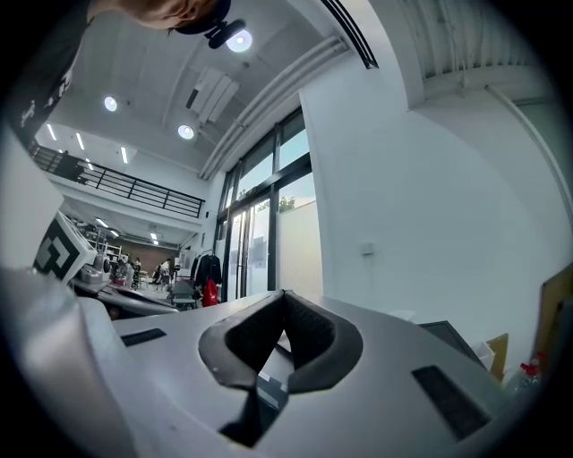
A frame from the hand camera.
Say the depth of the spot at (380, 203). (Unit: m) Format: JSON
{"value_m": 0.88}
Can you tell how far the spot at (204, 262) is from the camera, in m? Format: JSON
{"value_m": 2.61}
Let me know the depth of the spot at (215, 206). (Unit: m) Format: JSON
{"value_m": 4.15}
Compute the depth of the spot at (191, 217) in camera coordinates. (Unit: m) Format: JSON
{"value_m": 4.22}
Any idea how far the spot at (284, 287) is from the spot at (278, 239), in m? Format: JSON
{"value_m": 0.70}
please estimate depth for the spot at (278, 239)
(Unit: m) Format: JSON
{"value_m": 2.01}
